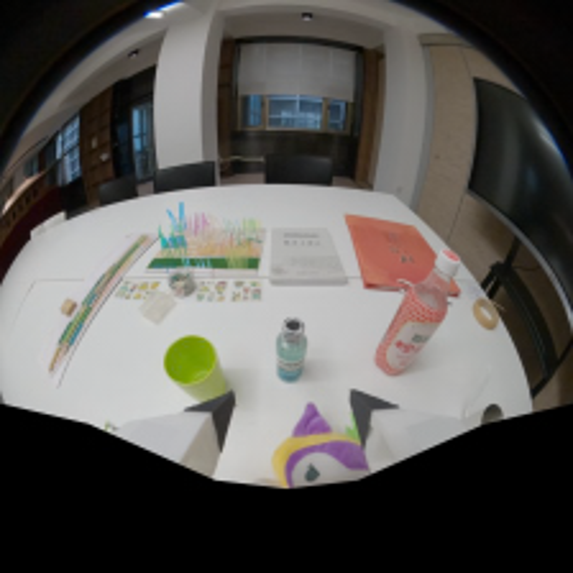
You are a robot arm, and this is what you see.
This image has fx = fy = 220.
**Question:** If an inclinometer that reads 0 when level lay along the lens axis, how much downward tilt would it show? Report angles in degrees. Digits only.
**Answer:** 42

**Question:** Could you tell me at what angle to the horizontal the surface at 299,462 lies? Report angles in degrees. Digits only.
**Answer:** 21

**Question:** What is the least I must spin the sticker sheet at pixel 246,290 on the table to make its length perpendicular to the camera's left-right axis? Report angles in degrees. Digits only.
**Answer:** 86

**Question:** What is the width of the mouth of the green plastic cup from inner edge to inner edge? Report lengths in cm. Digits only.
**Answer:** 7

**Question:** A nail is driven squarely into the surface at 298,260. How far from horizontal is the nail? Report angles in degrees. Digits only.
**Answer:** 90

